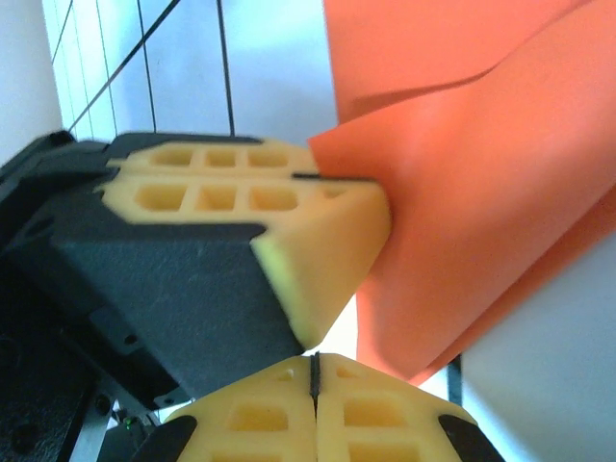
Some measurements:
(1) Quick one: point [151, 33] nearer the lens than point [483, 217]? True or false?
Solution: False.
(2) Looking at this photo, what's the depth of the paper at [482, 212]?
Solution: 7.4 cm.
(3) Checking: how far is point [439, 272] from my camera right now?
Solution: 8.7 cm.
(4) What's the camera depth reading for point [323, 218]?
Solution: 7.7 cm.
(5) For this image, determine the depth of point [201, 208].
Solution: 8.0 cm.
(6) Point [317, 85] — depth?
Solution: 11.6 cm.
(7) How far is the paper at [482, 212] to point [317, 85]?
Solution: 6.7 cm.
